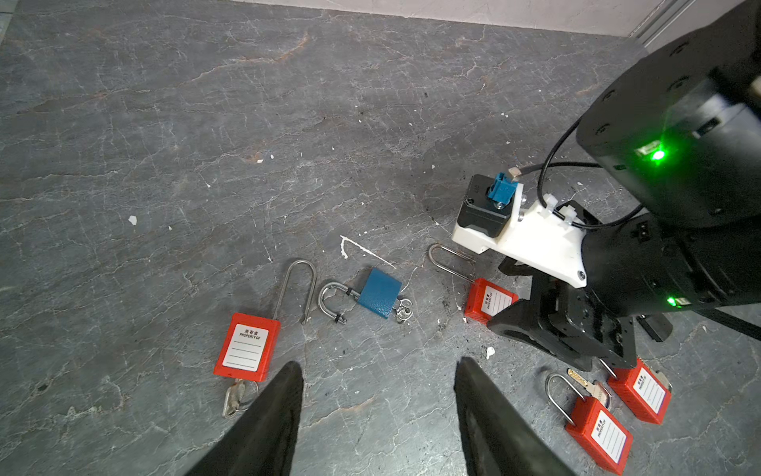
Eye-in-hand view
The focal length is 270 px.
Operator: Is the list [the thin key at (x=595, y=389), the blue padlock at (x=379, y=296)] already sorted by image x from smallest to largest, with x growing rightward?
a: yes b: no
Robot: b: no
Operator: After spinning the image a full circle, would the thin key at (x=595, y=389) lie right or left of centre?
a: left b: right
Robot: b: right
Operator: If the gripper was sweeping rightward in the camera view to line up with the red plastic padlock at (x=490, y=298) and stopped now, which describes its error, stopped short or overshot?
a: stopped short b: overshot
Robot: a: stopped short
